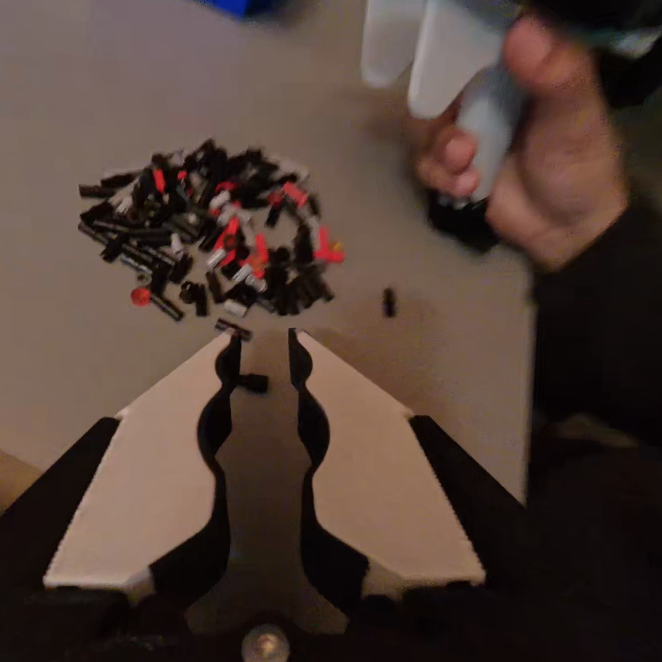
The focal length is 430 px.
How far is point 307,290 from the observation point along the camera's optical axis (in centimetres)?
21.5

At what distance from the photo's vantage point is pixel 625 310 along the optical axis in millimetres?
272

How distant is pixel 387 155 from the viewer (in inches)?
12.12

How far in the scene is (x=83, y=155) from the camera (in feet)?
0.69

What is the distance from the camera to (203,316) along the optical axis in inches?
7.45

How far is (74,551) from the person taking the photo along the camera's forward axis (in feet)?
0.19

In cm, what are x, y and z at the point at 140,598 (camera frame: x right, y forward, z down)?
(-2.8, 5.5, 4.0)

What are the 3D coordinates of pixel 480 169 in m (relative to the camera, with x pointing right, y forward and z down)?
(0.076, 0.257, -0.085)

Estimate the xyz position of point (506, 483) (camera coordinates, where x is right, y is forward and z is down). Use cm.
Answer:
(8.0, 20.9, 7.3)

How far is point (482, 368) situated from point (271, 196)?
0.15 metres

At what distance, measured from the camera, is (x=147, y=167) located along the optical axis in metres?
0.22

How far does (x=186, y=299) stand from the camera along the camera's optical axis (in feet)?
0.62

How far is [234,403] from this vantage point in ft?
0.57
